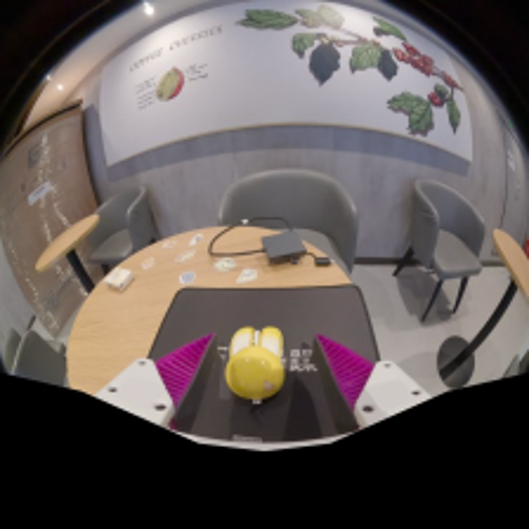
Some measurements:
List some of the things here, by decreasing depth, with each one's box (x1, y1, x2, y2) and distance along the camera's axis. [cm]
- gray chair: [87, 187, 156, 269]; 153.3 cm
- gray chair: [217, 170, 357, 274]; 105.5 cm
- white sticker: [215, 257, 236, 272]; 39.0 cm
- white sticker: [179, 272, 196, 283]; 37.1 cm
- white sticker: [236, 269, 257, 283]; 36.3 cm
- small white box: [104, 267, 132, 290]; 35.3 cm
- round wooden table: [68, 227, 350, 394]; 27.2 cm
- yellow and white toy: [224, 326, 286, 401]; 17.6 cm

